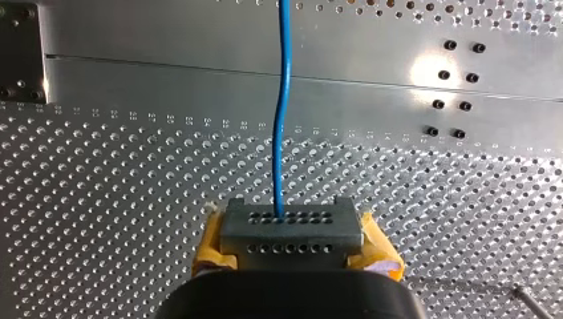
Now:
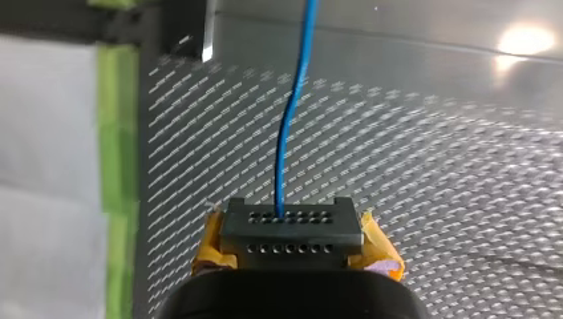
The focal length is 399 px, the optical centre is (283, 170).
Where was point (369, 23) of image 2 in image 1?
[213, 57]
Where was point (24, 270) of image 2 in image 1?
out of view
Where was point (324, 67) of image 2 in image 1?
[175, 101]
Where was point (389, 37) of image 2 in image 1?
[234, 70]
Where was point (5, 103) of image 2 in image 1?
out of view
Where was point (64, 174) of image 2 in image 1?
out of view
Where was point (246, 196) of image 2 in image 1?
[113, 238]
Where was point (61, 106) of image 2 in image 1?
out of view
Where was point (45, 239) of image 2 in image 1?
out of view
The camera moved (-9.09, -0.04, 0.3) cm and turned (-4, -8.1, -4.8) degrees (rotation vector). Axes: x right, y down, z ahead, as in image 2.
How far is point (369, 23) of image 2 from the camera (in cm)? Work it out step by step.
Same point in image 1: (213, 57)
Lens distortion: small
Without the rotation = (213, 57) rotated by (4, 8.1, 4.8) degrees = (280, 25)
Disparity in x = 280 − 369 = -89 px
Pixels from centre = 280 − 283 = -3 px
Depth = (focal length × move right − pixels from centre × move ahead) ÷ disparity = (399 × (-9.09) − (-3) × 0.3) ÷ (-89) = (-3626.91 − (-0.9)) ÷ (-89) = -3626.01 ÷ (-89) = 40.7 cm
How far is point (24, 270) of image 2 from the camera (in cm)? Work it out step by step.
Same point in image 1: out of view, so can't triangulate
Estimated depth ≈ 62.3 cm
